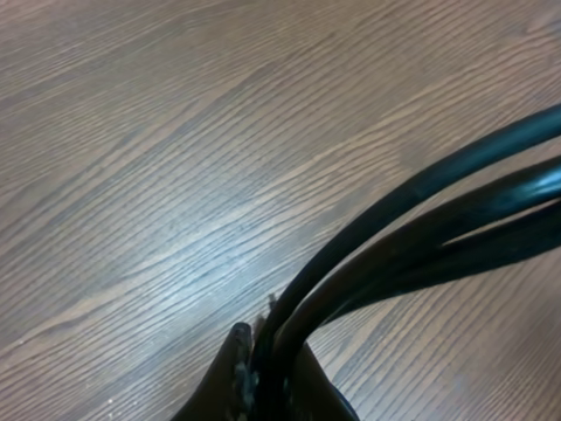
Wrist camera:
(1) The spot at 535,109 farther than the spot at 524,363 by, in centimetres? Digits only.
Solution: 9.9
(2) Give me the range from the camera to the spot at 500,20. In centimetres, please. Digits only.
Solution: 50.6
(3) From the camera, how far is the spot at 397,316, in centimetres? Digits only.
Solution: 36.5
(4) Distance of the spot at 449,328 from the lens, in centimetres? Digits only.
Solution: 36.9
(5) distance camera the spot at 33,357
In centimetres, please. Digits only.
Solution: 30.4
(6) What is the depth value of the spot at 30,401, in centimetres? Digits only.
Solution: 29.4
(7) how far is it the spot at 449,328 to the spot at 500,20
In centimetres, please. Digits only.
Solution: 41.2
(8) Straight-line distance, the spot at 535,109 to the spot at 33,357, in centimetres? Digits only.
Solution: 59.6
